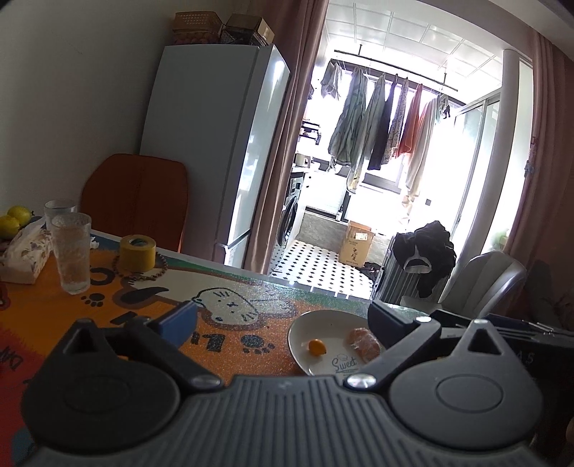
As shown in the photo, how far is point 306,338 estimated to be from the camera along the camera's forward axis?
0.408 m

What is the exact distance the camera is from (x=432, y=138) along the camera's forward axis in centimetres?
209.0

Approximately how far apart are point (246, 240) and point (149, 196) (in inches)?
21.83

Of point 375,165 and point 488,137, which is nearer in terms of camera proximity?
point 488,137

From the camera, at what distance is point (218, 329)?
1.301ft

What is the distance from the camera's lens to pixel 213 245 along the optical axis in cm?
109.5

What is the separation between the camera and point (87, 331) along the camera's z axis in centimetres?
7.1

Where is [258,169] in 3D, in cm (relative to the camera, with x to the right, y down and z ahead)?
(-11.3, -33.0, 122.0)

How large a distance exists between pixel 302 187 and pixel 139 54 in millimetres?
1797

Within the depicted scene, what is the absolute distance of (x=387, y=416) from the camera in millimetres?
45

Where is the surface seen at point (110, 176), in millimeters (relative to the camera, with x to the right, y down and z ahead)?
(-694, -257, 892)

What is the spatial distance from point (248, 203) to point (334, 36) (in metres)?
2.162

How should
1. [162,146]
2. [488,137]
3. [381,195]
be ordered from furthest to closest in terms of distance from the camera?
[381,195]
[488,137]
[162,146]

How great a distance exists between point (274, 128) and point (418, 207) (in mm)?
2168

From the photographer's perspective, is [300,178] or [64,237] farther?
[300,178]

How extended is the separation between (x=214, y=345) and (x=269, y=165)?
107.7 centimetres

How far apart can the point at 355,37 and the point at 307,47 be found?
1346 mm

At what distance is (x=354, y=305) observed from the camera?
0.575 metres

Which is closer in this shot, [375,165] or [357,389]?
[357,389]

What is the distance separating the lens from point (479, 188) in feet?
4.750

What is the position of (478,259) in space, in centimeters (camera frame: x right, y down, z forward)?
(113.3, 11.5, 124.1)

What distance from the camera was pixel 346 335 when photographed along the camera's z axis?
1.438 feet

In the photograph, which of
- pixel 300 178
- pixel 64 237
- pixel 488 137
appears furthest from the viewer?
pixel 300 178
